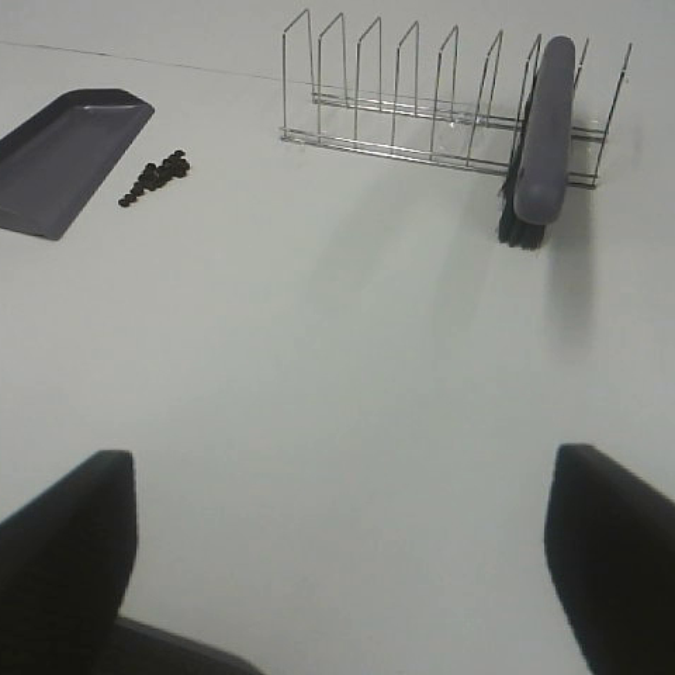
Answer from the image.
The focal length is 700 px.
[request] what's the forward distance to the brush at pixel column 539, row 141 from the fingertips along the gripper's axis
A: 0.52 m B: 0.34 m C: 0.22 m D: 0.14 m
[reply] B
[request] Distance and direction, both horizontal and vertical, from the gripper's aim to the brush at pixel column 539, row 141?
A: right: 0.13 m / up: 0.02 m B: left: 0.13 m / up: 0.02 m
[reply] A
